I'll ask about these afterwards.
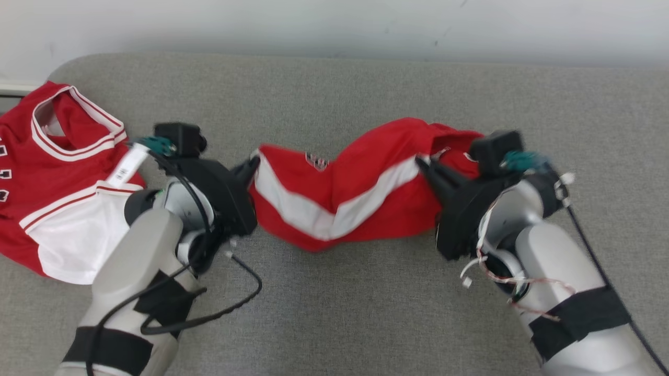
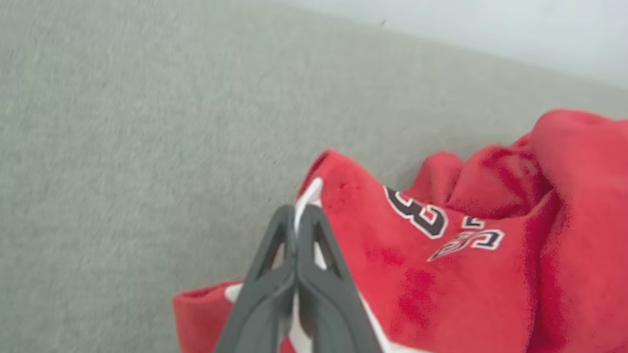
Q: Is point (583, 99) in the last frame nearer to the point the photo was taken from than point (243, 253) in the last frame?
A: no
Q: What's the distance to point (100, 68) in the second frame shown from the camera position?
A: 7.6 inches
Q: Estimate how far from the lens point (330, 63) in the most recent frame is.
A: 10.6 inches
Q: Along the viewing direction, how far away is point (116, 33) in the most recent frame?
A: 8.3 inches
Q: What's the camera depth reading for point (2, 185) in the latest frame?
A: 5.9 inches
